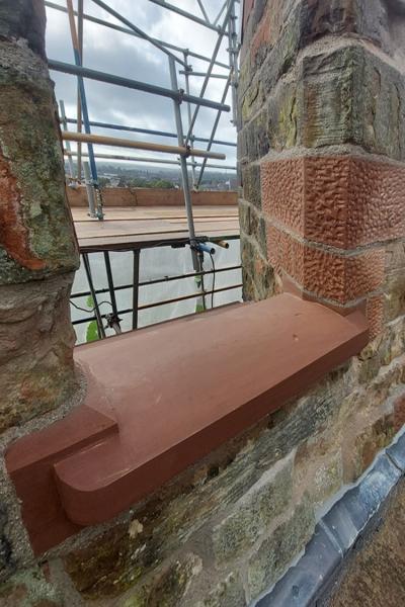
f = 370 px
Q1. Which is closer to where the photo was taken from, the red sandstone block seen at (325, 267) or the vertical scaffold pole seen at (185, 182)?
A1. Measured from the camera, the closer of the red sandstone block seen at (325, 267) and the vertical scaffold pole seen at (185, 182) is the red sandstone block.

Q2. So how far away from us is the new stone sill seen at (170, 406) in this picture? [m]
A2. As far as I can tell, the new stone sill seen at (170, 406) is 0.93m from the camera.

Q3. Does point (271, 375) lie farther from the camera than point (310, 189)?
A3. No.

